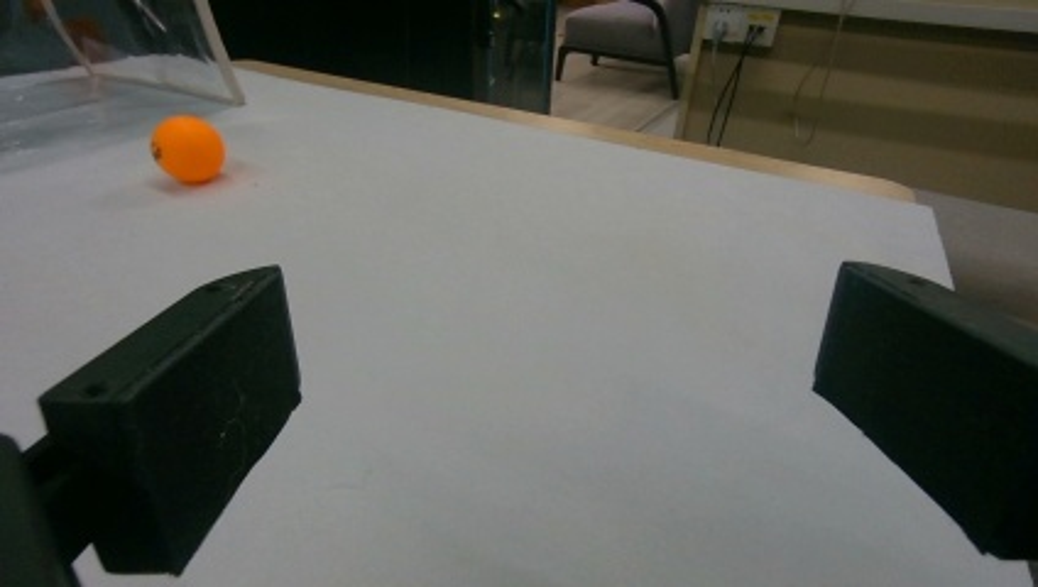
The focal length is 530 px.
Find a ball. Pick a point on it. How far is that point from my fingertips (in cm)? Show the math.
Where the fingertips would meet: pixel (560, 324), depth: about 11.2 cm
Ball: pixel (189, 150), depth: about 32.2 cm
Ahead = object depth - fingertip depth = 32.2 - 11.2 = 21.0 cm
Right of the fingertips: about -20.9 cm
Down from the fingertips: about -9.4 cm
Straight-line distance = sqrt(ahead^2 + right^2 + down^2) = sqrt(21.0^2 + (-20.9)^2 + (-9.4)^2) = 31.1 cm
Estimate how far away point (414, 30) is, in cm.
153.1
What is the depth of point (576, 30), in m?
2.896
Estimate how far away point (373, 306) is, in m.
0.239
